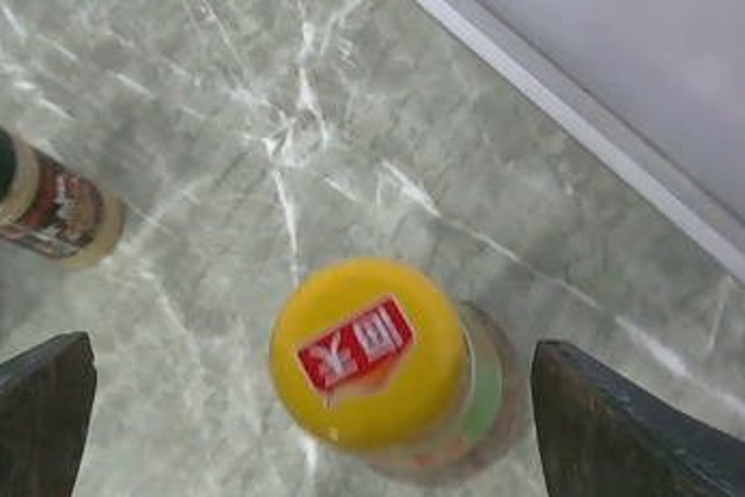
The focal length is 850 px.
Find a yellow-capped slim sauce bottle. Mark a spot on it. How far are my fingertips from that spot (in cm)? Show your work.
Where the fingertips would meet: pixel (306, 358), depth ≈ 14.9 cm
Yellow-capped slim sauce bottle: pixel (390, 371), depth ≈ 13.9 cm
Ahead = object depth - fingertip depth = 13.9 - 14.9 = -1.0 cm
Right of the fingertips ≈ 1.4 cm
Down from the fingertips ≈ 0.1 cm
Straight-line distance = sqrt(ahead^2 + right^2 + down^2) = sqrt((-1.0)^2 + 1.4^2 + 0.1^2) = 1.7 cm
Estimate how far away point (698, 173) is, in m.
0.333
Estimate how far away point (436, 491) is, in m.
0.316
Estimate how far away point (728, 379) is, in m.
0.305
